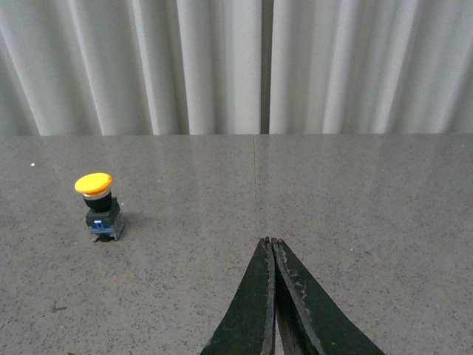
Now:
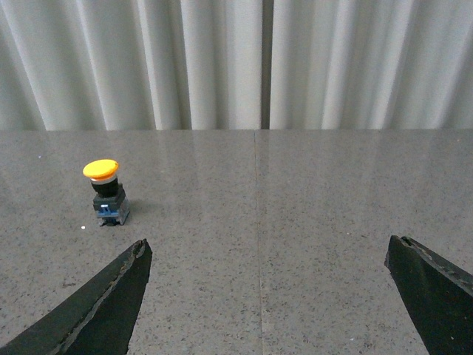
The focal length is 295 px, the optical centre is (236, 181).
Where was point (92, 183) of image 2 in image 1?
[85, 199]
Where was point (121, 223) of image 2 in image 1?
[115, 239]
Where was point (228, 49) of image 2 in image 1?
[227, 51]
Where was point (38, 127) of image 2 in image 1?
[31, 132]
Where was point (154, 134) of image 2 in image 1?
[150, 139]
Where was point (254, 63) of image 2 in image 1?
[253, 67]
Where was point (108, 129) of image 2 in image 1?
[103, 134]
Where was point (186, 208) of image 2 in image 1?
[183, 222]
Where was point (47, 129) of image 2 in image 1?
[41, 134]
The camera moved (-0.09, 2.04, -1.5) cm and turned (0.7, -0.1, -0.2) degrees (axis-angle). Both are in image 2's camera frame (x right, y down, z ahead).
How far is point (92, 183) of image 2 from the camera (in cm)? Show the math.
Same point in image 1: (85, 199)
Lens distortion: small
Without the rotation = (85, 199) rotated by (-0.7, 0.1, 0.2) degrees = (85, 202)
Disparity in y = 202 − 183 = 19 px
Pixels from centre = 202 − 181 = 21 px
Depth = (focal length × move down − pixels from centre × move ahead) / disparity = (295 × 2.04 − 21 × (-1.5)) / 19 = (601.8 − (-31.5)) / 19 = 633.3 / 19 = 33.3 cm
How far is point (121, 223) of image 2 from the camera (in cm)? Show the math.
Same point in image 1: (115, 239)
Lens distortion: small
Without the rotation = (115, 239) rotated by (-0.7, 0.1, 0.2) degrees = (115, 242)
Disparity in y = 242 − 223 = 19 px
Pixels from centre = 242 − 181 = 61 px
Depth = (focal length × move down − pixels from centre × move ahead) / disparity = (295 × 2.04 − 61 × (-1.5)) / 19 = (601.8 − (-91.5)) / 19 = 693.3 / 19 = 36.5 cm
